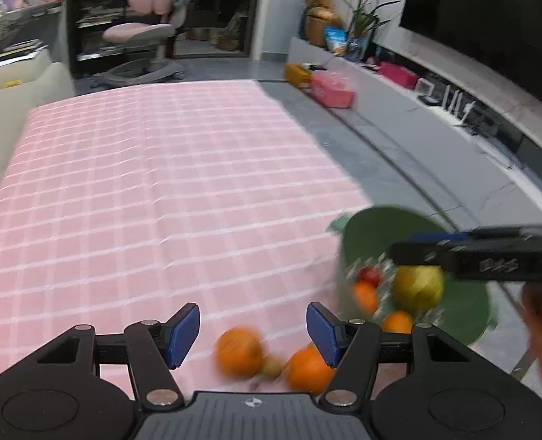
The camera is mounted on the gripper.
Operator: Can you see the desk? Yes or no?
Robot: Yes
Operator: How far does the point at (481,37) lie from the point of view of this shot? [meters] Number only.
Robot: 1.10
